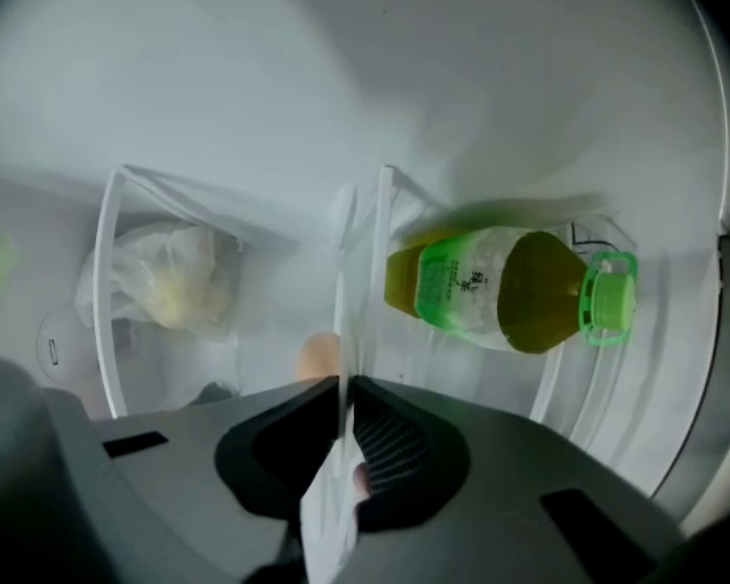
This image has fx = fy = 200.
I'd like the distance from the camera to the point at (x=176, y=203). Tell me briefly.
The camera sees the point at (x=176, y=203) at a depth of 13.9 centimeters.
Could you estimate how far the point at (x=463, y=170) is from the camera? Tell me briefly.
From where the picture was taken, the point at (x=463, y=170) is about 10.1 centimeters away.
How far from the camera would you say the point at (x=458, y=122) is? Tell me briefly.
The point at (x=458, y=122) has a depth from the camera of 6.7 centimeters.
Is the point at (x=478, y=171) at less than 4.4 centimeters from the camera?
No.
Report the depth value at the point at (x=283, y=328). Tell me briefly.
From the viewpoint of this photo, the point at (x=283, y=328) is 36.7 centimeters away.
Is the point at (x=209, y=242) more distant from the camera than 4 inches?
Yes.
